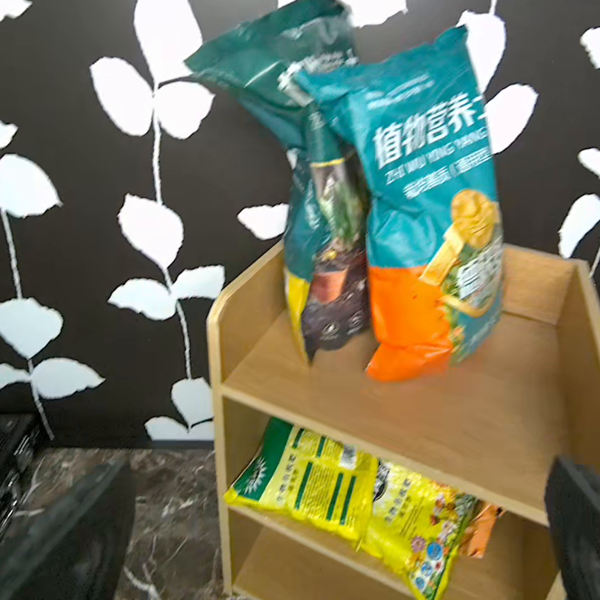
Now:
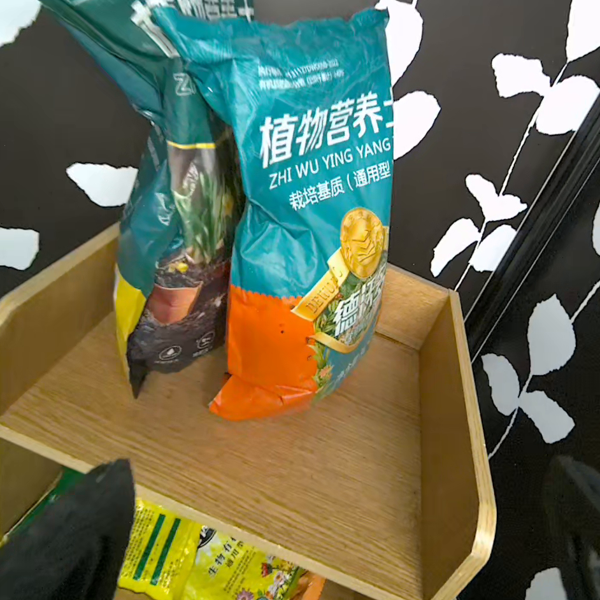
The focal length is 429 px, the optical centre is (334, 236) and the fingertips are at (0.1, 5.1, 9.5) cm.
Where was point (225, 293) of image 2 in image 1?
[365, 275]
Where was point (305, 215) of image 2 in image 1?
[419, 200]
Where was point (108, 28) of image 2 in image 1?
[265, 96]
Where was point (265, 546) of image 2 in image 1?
[427, 472]
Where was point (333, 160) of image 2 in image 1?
[436, 154]
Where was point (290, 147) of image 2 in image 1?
[399, 149]
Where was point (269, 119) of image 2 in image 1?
[380, 129]
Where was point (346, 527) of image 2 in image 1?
[496, 461]
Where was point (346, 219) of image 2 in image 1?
[455, 199]
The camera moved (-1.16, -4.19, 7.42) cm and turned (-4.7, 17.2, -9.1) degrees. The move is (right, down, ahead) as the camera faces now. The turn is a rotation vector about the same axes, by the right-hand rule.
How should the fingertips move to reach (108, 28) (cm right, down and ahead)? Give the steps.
In image 1: (265, 96)
Lens distortion: small
With the camera's turn undone = (265, 96) rotated by (4.7, -17.2, 9.1) degrees = (148, 19)
Shift in x = 148 − 108 = 40 px
Pixels from centre = 148 − 334 = -186 px
Depth = (focal length × move right − pixels from centre × move ahead) / shift = (429 × (-1.16) − (-186) × 7.42) / 40 = (-497.64 − (-1380.12)) / 40 = 882.48 / 40 = 22.1 cm
Right of the camera ≈ -11.7 cm
Down from the camera ≈ -10.0 cm
Offset = (right, down, depth) − fingertips = (-11.7, -10.0, 22.1) − (0.1, 5.1, 9.5) = (-11.8, -15.1, 12.6) cm
Between the fingers? no
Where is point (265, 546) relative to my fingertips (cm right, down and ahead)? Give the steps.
In image 1: (427, 472)
Lens distortion: small
With the camera's turn undone = (427, 472) rotated by (4.7, -17.2, 9.1) degrees = (262, 428)
Shift in y = 428 − 546 = -118 px
Pixels from centre = 428 − 236 = 192 px
Depth = (focal length × move down − pixels from centre × move ahead) / shift = (429 × (-4.19) − 192 × 7.42) / (-118) = (-1797.51 − 1424.64) / (-118) = -3222.15 / (-118) = 27.3 cm
Right of the camera ≈ -4.4 cm
Down from the camera ≈ 18.5 cm
Offset = (right, down, depth) − fingertips = (-4.4, 18.5, 27.3) − (0.1, 5.1, 9.5) = (-4.5, 13.4, 17.8) cm
Between the fingers? no
